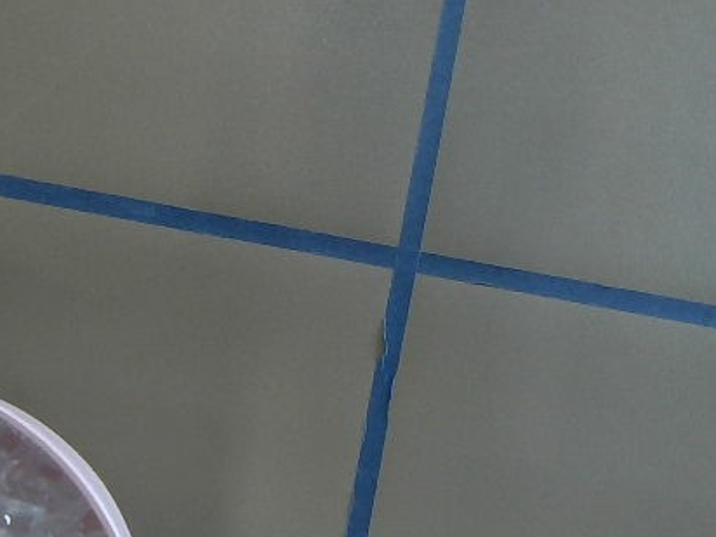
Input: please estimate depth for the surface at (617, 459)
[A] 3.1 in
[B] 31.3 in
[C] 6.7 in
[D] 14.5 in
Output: D
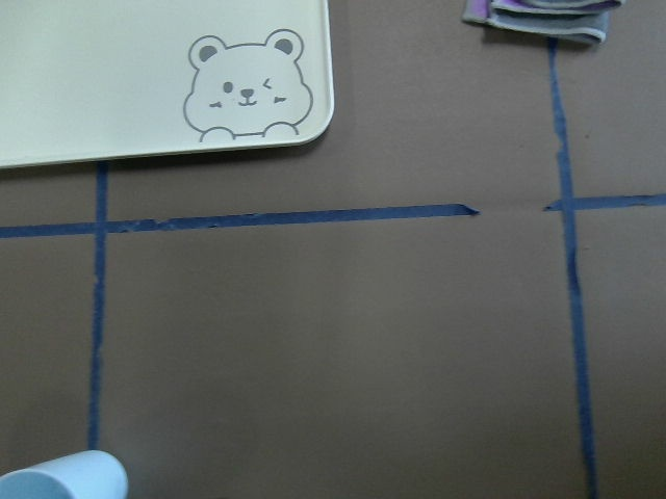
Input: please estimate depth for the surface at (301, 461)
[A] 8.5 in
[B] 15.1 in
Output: B
